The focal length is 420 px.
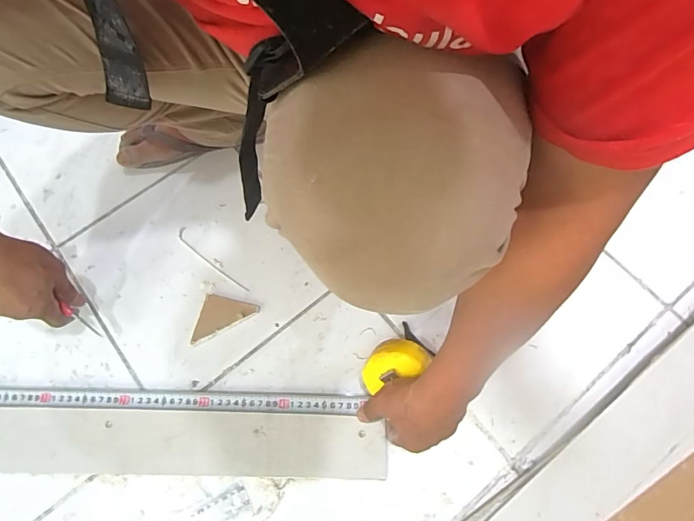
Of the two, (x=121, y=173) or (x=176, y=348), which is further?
(x=121, y=173)

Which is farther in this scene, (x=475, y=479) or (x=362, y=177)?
(x=475, y=479)

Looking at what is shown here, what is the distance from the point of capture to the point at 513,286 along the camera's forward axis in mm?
321

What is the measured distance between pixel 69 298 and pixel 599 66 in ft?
1.774

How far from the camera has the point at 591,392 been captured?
20.88 inches

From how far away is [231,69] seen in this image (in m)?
0.399

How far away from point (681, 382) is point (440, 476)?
11.48 inches

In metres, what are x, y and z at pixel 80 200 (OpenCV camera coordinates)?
(-0.397, -0.088, 0.590)

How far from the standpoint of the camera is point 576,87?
225mm

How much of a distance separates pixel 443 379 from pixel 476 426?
6.80 inches

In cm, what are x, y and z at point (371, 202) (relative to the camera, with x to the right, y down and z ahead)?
(1.1, -2.6, 19.2)

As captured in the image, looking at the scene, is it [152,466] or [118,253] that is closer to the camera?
[152,466]

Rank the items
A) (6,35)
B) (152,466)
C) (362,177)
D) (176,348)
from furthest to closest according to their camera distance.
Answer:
1. (176,348)
2. (152,466)
3. (6,35)
4. (362,177)

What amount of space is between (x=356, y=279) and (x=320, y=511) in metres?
0.373

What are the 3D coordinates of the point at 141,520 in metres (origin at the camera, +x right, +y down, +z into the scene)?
(-0.235, 0.296, 0.454)

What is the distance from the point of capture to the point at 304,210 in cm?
20.2

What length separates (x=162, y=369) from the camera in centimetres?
51.1

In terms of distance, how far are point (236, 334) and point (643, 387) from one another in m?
0.486

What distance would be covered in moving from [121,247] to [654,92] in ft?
1.937

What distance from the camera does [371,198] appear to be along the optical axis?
0.192 m

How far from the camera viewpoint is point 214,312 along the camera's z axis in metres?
0.530

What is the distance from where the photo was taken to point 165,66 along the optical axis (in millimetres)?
360

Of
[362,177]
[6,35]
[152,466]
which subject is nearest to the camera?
[362,177]
